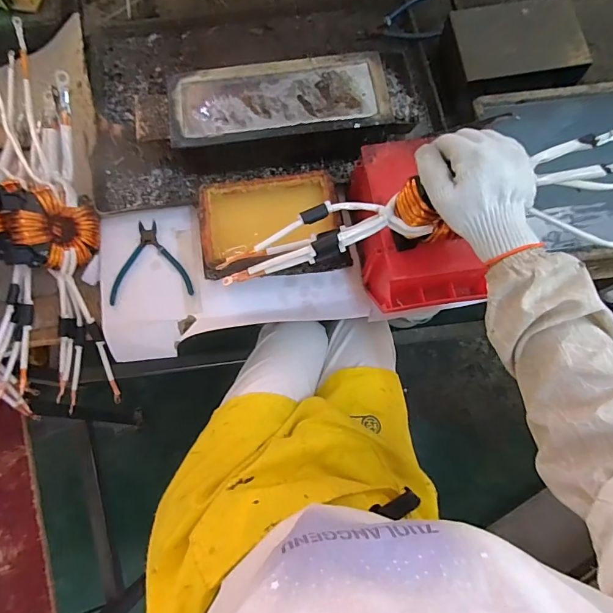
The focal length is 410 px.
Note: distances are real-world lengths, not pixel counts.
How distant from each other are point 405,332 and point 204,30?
947mm

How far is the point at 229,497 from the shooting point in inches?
17.17

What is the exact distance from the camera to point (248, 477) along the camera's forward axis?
18.31 inches

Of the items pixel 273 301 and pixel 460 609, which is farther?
pixel 273 301

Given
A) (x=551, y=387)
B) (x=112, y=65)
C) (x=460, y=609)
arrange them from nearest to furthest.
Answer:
(x=460, y=609) → (x=551, y=387) → (x=112, y=65)

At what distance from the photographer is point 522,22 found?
0.72 m

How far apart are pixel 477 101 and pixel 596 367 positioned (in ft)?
1.67

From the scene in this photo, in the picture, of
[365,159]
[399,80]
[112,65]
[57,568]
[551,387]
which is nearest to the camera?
[551,387]

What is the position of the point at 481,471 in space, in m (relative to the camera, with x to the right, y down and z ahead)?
(0.561, 0.533, 1.307)

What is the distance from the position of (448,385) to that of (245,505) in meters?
1.09

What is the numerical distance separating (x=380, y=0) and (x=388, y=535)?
898mm

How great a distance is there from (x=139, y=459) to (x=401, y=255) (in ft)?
3.65

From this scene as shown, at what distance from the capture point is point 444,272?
534 mm

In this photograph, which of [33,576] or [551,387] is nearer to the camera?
[551,387]

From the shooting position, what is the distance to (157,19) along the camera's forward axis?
0.80m

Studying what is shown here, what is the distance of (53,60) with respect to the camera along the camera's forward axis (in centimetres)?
72.8

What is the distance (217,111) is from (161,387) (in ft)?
3.07

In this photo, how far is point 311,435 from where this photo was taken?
20.52 inches

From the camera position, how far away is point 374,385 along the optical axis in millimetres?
610

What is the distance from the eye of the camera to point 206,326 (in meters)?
0.61

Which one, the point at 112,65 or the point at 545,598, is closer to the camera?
the point at 545,598

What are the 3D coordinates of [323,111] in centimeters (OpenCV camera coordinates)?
(2.6, -29.9, 63.6)

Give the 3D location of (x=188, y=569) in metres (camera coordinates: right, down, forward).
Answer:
(-0.121, 0.271, 0.404)
